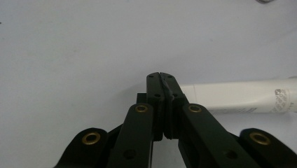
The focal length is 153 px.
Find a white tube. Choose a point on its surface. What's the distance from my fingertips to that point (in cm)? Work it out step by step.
Where the fingertips would meet: pixel (161, 94), depth ~ 11.4 cm
White tube: pixel (242, 96), depth ~ 10.3 cm
Forward = object depth - fingertip depth = 10.3 - 11.4 = -1.1 cm
Right of the fingertips ~ 5.4 cm
Down from the fingertips ~ 0.1 cm
Straight-line distance = sqrt(forward**2 + right**2 + down**2) = sqrt((-1.1)**2 + 5.4**2 + 0.1**2) = 5.5 cm
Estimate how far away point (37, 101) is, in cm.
13.1
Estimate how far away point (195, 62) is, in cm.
14.3
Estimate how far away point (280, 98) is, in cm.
10.1
